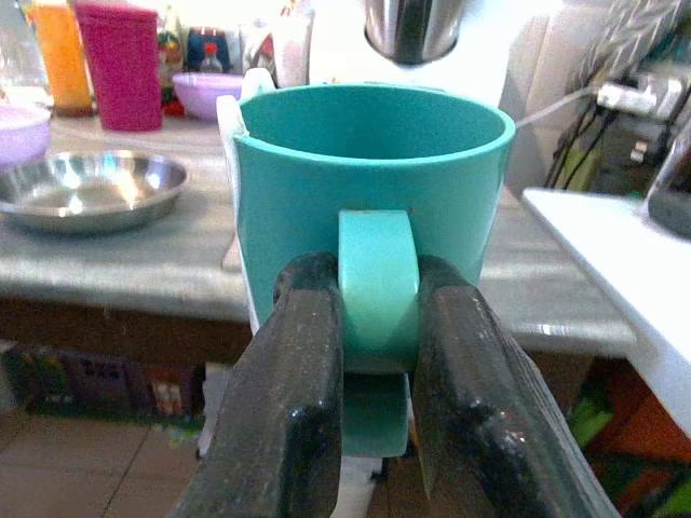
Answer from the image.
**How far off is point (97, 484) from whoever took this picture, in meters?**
Somewhere near 0.877 m.

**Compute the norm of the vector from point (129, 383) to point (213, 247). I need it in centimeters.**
They're about 78.1 cm apart.

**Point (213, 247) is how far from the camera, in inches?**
I'd estimate 13.7 in.

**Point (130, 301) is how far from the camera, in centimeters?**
I'd say 29.3 cm.

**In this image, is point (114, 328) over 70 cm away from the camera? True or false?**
False.

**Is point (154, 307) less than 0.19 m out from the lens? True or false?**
False.

